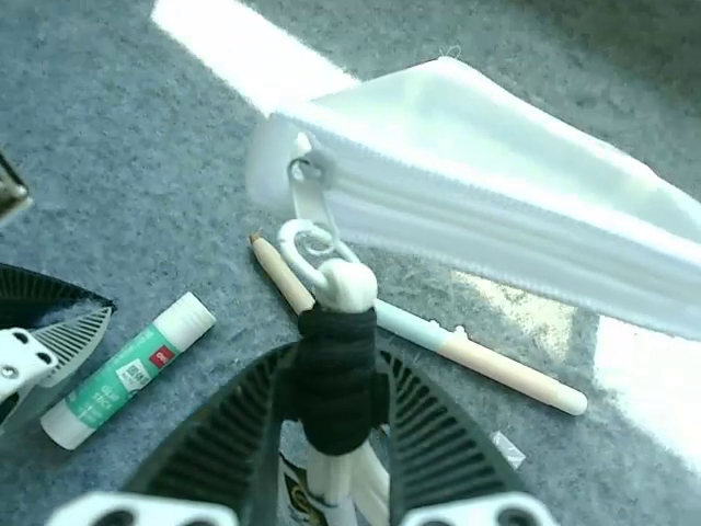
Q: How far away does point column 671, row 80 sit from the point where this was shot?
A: 32 cm
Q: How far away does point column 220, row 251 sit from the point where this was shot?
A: 26 cm
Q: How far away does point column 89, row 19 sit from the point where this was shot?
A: 32 cm
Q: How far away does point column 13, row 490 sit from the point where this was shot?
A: 21 cm
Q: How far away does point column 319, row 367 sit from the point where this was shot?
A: 11 cm
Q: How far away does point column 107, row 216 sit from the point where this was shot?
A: 26 cm
